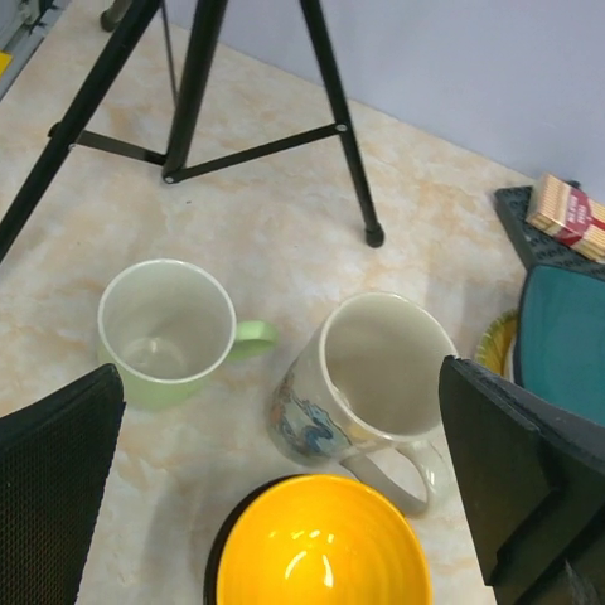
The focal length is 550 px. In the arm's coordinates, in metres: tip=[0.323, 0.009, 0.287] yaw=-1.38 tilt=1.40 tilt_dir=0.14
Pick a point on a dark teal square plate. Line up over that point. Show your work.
Dark teal square plate: pixel (595, 353)
Where the gripper would land: (163, 515)
Gap right in the picture ≈ 0.339 m
Gap up in the picture ≈ 0.136 m
Picture right, in the arm's axes = (cos(yaw), sin(yaw)) = (cos(-1.38), sin(-1.38)) = (0.190, -0.982)
Picture up, in the arm's axes = (-sin(yaw), cos(yaw)) = (0.982, 0.190)
Move = gap right × picture right + gap up × picture up = 0.339 × (0.190, -0.982) + 0.136 × (0.982, 0.190) = (0.198, -0.307) m
Goal = tip + move = (0.323, 0.009) + (0.198, -0.307) = (0.521, -0.298) m
Distance to move = √(0.198² + (-0.307)²) = 0.365 m
Lined up before moving (within 0.02 m)? 0.365 ≥ 0.02, so no
